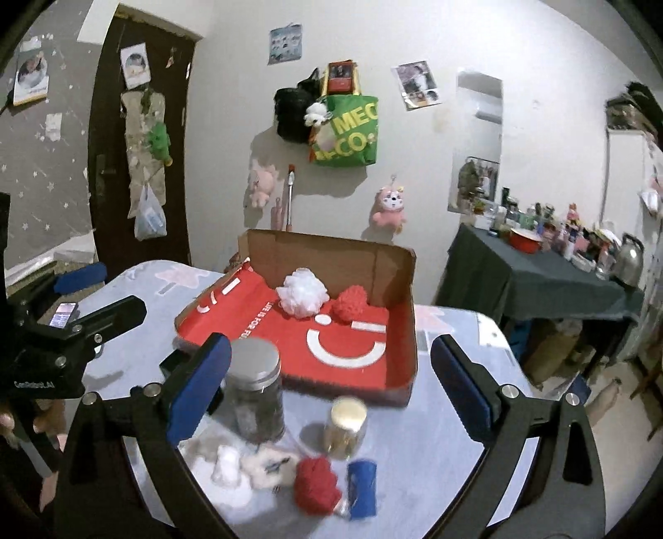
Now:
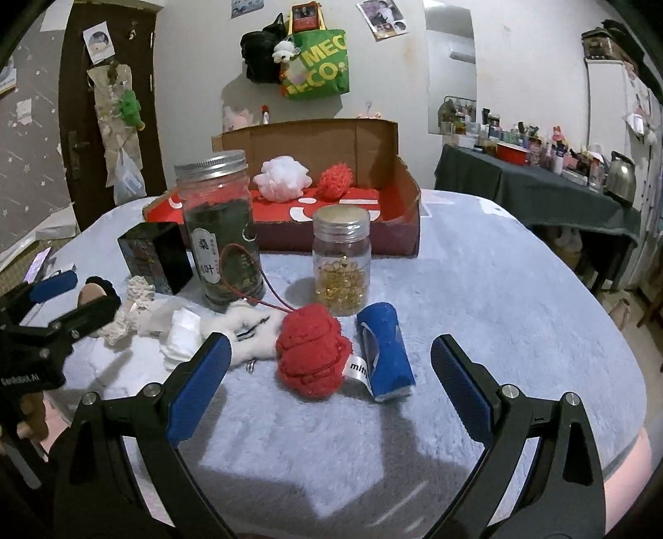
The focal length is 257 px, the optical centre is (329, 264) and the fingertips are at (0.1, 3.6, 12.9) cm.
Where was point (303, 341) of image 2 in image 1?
[312, 490]
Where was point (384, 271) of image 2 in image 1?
[376, 424]
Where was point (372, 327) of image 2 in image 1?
[357, 481]
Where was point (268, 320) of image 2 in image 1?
[288, 461]
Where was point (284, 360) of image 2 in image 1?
[298, 495]
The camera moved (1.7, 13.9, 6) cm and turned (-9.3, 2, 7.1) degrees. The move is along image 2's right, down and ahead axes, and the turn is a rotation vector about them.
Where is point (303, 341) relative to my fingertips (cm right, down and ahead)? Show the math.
Same point in image 1: (312, 490)
Lens distortion: too large to triangulate
Depth by eye ≈ 14.2 cm
Right of the camera ≈ -1.5 cm
Down from the camera ≈ 4.4 cm
From the fingertips = (right, down, depth) - fingertips = (-1.5, 4.4, 14.2) - (0.1, 3.6, 12.9) = (-1.6, 0.8, 1.3) cm
If I closed now, would that point be between the fingertips? maybe
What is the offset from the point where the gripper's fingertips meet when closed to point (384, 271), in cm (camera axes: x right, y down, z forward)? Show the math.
Same point in image 1: (376, 424)
Lens distortion: too large to triangulate
Depth by eye ≈ 24.8 cm
Right of the camera = (x - centre x) * depth / focal length = (384 - 329) * 24.8 / 257 = 5.3 cm
Down from the camera = (y - centre y) * depth / focal length = (271 - 264) * 24.8 / 257 = 0.7 cm
From the fingertips = (right, down, depth) - fingertips = (5.3, 0.7, 24.8) - (0.1, 3.6, 12.9) = (5.2, -2.9, 11.9) cm
If I closed now, would that point be between the fingertips? no
